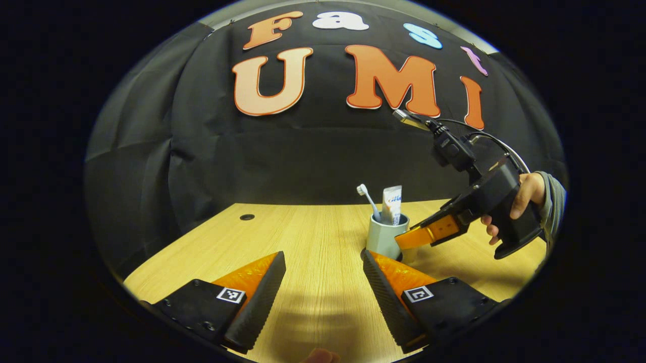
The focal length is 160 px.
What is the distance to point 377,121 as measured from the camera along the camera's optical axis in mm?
493

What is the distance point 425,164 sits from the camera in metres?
0.555

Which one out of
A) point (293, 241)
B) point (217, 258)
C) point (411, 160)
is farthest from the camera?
point (411, 160)

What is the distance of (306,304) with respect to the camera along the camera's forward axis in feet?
0.655

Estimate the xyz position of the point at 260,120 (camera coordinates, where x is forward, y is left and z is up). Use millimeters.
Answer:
(503, 222, 259)

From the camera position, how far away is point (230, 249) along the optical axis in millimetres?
335

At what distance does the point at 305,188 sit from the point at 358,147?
0.256 m

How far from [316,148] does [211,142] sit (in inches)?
16.93

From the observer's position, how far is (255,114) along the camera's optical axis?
1.593 feet

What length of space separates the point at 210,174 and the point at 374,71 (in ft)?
2.564

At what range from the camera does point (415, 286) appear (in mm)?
71

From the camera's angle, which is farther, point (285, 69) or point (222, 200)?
point (222, 200)

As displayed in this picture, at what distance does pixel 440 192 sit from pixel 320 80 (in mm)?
722

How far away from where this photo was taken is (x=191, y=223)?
535mm

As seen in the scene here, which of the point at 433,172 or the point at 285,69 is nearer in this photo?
the point at 285,69

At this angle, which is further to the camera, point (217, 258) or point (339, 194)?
point (339, 194)

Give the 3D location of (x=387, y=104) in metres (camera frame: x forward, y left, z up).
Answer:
(0.464, -0.225, 0.319)

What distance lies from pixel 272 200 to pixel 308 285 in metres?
0.434

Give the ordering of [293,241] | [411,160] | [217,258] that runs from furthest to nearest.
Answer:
1. [411,160]
2. [293,241]
3. [217,258]

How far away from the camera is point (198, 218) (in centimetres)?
57.1

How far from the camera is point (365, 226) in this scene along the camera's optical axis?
469 mm

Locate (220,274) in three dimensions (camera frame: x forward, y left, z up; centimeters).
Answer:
(23.7, 21.6, -21.4)

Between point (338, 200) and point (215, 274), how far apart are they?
49.8 centimetres
